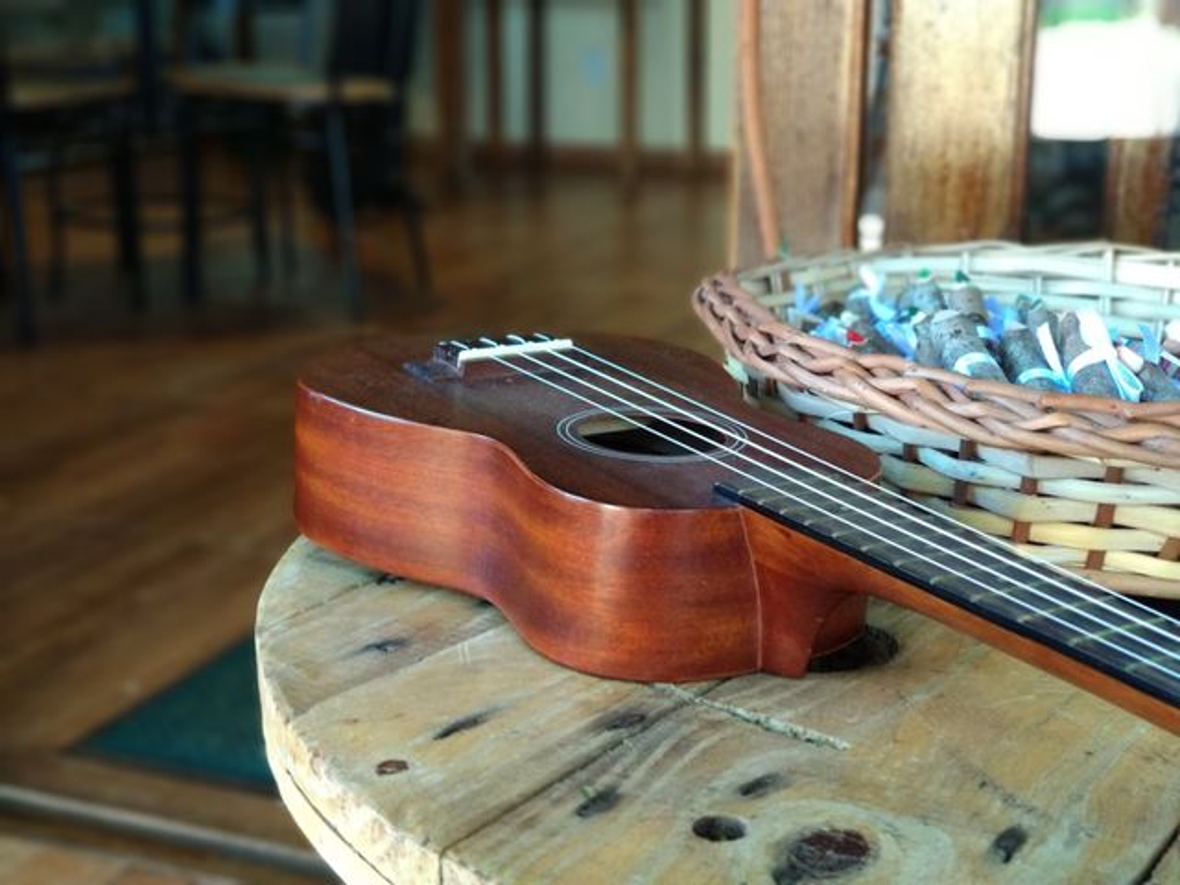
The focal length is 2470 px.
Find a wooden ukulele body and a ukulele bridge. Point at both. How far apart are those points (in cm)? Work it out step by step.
Wooden ukulele body: at (572, 515), depth ~ 77.5 cm
Ukulele bridge: at (485, 354), depth ~ 90.9 cm
Gap in the image plane ~ 6.4 cm
Depth gap = 90.9 - 77.5 = 13.4 cm
Distance = sqrt(gap in the image plane**2 + depth gap**2) = sqrt(6.4**2 + 13.4**2) = 14.8 cm
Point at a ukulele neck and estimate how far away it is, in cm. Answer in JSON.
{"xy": [983, 583], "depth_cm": 73.1}
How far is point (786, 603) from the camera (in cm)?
77.5
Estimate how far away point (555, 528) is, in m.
0.782
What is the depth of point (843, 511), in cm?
77.3
